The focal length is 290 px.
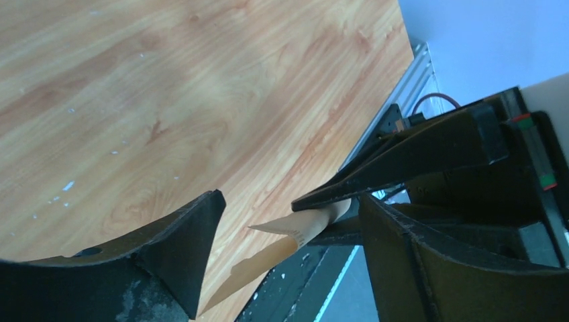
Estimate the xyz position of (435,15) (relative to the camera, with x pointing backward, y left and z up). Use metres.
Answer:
(-0.574, -0.292, 0.296)

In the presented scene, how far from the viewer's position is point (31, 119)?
19.0cm

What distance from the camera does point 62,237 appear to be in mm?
205

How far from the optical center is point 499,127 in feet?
0.360

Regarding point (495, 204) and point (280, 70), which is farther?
point (280, 70)

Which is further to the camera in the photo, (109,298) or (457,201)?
(457,201)

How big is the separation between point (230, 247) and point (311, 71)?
240 millimetres

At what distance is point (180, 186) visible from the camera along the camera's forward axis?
0.264 metres

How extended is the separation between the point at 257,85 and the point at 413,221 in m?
0.255

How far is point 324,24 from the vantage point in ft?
1.296

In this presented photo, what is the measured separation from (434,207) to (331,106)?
0.897ft

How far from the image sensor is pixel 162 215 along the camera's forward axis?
0.833 ft

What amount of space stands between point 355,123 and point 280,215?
0.650 ft

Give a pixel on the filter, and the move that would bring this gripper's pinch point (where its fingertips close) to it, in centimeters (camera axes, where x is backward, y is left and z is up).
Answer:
[282,249], offset (-0.5, 0.3, -2.8)

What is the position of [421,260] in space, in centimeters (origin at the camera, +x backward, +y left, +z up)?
(-7.9, -3.6, -2.7)

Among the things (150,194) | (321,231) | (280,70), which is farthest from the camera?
(280,70)

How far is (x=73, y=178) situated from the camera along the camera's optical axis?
208mm

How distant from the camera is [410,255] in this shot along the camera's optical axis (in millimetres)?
86
